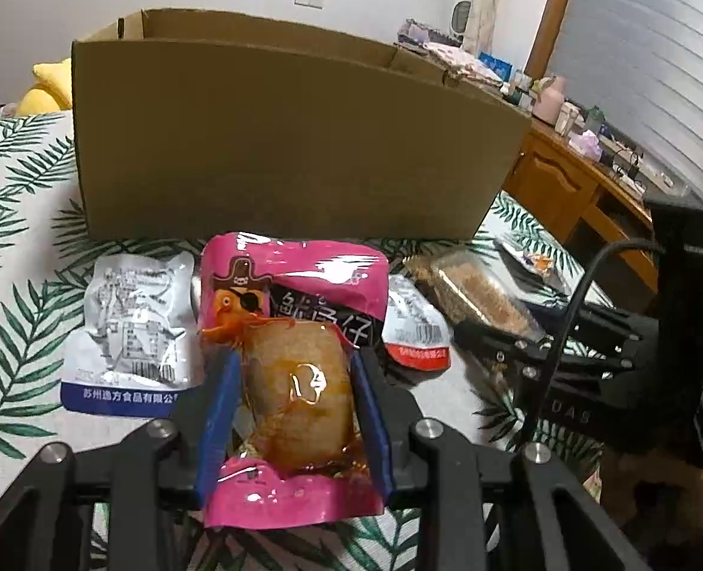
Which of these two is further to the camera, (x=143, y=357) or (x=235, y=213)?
(x=235, y=213)

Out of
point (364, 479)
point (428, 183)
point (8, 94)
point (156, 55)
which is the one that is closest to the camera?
point (364, 479)

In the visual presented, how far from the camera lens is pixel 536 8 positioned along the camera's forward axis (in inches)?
55.56

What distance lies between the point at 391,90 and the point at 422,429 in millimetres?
175

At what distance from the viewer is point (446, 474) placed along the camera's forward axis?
6.7 centimetres

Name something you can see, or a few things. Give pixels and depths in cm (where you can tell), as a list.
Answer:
- open cardboard box (290,148): 19.1 cm
- pink snack packet (302,286): 13.8 cm
- blue band (118,399)

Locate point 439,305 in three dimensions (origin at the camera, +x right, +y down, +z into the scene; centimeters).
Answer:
(5.8, 1.4, 23.9)

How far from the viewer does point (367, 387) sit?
101 millimetres

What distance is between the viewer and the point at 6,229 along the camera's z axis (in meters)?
0.16

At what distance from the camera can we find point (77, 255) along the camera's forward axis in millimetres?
172

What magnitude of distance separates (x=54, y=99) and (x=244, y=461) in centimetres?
91.0

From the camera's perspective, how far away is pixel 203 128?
163 mm

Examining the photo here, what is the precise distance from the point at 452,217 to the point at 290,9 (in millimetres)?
1980

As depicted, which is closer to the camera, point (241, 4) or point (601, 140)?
point (601, 140)

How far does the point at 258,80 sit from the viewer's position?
0.505 ft

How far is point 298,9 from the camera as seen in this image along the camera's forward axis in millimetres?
1601

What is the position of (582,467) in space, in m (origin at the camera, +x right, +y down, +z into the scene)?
(0.151, 0.115, 0.179)

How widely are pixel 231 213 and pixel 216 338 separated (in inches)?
4.17
